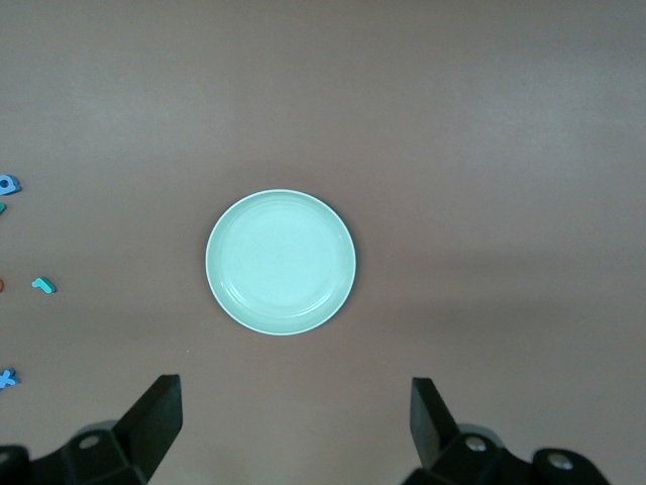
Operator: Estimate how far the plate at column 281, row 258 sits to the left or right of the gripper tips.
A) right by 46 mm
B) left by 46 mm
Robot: B)
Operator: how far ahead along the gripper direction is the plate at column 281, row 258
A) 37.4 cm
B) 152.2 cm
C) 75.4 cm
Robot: A)
